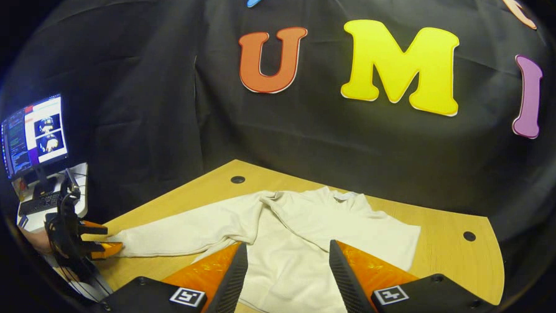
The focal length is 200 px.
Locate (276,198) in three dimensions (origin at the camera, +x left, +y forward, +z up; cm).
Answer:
(0.5, 60.1, -14.6)

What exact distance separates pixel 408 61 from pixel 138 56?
3.756 feet

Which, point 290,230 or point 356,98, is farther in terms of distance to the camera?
point 356,98

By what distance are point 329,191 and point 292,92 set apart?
1.375 feet

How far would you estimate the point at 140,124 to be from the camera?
0.821m

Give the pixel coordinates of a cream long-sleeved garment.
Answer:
[300, 243]

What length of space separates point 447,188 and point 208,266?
69.8 centimetres

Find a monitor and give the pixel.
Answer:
(34,135)

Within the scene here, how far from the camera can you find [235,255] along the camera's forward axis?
125 millimetres

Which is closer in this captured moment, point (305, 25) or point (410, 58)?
point (410, 58)

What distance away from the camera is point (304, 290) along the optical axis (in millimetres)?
289

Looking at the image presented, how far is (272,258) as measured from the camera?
0.375m

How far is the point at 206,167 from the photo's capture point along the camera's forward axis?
1.096 m

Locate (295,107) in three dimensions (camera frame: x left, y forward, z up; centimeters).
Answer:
(-6.3, 69.3, 19.8)

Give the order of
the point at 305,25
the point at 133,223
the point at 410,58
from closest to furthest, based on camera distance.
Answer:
the point at 410,58
the point at 133,223
the point at 305,25

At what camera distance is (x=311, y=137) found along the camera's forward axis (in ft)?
2.280

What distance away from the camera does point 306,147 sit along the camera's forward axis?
722 mm

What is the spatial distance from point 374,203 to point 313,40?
66.7 centimetres

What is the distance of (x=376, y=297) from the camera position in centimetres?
6.0

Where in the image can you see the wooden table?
(450, 269)
